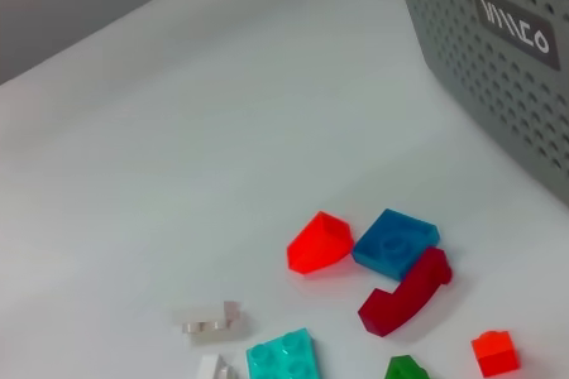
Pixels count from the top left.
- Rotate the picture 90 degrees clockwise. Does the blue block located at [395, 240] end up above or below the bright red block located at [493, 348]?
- Above.
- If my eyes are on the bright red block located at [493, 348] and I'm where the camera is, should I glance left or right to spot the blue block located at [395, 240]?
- Left.
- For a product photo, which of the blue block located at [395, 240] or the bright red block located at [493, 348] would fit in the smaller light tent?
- The bright red block.
